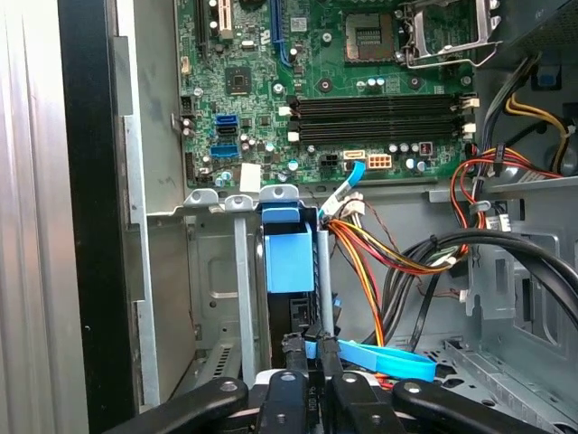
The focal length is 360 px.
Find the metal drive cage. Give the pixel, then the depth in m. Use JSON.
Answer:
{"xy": [212, 271], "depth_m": 0.315}

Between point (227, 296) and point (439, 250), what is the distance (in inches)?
7.06

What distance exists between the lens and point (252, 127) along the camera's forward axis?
298mm

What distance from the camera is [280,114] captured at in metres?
0.286

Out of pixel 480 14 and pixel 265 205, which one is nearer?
pixel 265 205

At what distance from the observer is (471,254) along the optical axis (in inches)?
10.30

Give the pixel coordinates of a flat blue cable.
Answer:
[376, 358]

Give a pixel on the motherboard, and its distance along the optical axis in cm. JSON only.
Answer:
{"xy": [360, 99], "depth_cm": 29.5}

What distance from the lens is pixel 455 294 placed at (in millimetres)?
317

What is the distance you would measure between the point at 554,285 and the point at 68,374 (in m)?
0.381

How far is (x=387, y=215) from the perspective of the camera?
315mm

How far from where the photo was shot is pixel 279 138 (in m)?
0.299

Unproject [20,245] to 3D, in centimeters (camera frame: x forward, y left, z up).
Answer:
(31.3, 23.8, -2.1)

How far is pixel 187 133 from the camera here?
11.23 inches

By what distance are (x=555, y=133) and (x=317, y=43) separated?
0.223 meters

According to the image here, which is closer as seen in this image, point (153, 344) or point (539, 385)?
point (153, 344)

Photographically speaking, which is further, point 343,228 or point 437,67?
point 437,67

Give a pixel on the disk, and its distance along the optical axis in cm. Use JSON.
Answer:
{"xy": [289, 259], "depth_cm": 15.9}

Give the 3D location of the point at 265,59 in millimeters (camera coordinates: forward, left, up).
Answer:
(298, 19, 136)

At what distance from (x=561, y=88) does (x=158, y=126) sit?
0.341 meters

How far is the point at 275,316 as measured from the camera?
16.4 cm
